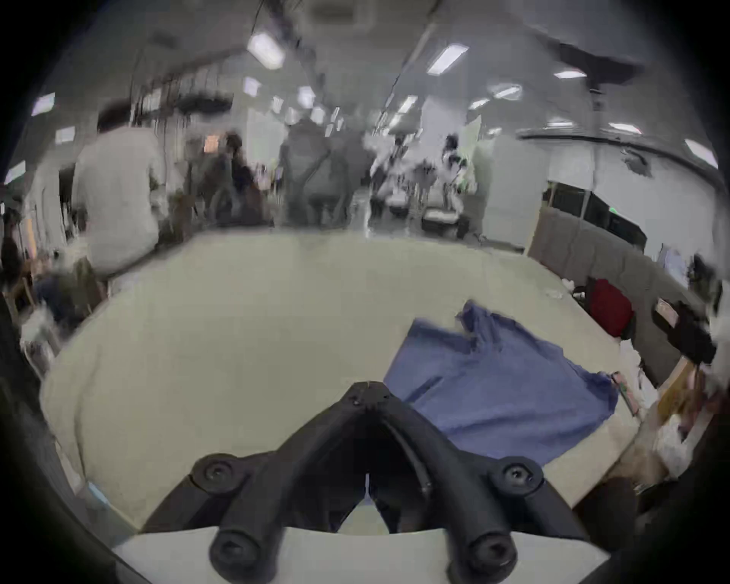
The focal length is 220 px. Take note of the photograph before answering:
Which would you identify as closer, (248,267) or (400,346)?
(400,346)

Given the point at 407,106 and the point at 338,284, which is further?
the point at 407,106

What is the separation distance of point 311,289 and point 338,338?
0.635 ft

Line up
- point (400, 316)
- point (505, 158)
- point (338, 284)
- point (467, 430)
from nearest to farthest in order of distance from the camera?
1. point (467, 430)
2. point (400, 316)
3. point (338, 284)
4. point (505, 158)

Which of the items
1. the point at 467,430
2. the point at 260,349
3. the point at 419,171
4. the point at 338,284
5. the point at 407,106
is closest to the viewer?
the point at 467,430

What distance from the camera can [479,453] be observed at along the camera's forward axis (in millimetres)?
223

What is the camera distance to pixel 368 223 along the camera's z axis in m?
3.14

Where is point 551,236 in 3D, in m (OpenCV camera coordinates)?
(1.049, -0.320, 0.904)

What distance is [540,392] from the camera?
30.6cm

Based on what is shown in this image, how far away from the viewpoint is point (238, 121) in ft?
13.91

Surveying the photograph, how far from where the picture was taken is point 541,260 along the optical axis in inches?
39.09

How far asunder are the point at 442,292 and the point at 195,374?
623 millimetres

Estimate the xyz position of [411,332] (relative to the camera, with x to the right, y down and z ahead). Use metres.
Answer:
(0.093, 0.080, 0.430)

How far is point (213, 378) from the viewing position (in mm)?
283

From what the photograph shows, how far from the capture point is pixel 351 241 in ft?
2.96

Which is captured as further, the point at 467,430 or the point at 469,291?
the point at 469,291

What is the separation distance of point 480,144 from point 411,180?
1.39 m

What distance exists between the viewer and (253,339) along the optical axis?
1.232 ft

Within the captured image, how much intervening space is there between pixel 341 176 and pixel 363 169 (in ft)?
0.45

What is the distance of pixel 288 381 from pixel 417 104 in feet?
25.77

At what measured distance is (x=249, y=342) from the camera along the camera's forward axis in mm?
367

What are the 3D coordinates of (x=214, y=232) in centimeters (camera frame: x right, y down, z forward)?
(-80.1, -31.7, 94.0)

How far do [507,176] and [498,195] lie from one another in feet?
1.13
